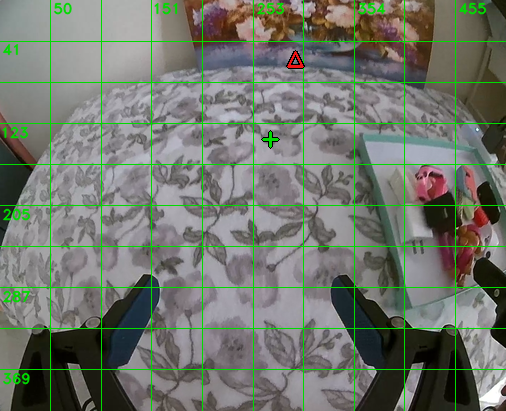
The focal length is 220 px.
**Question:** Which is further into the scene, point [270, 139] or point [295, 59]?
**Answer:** The farther one is point [295, 59].

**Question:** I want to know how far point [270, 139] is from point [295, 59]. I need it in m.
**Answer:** The distance is about 0.276 meters.

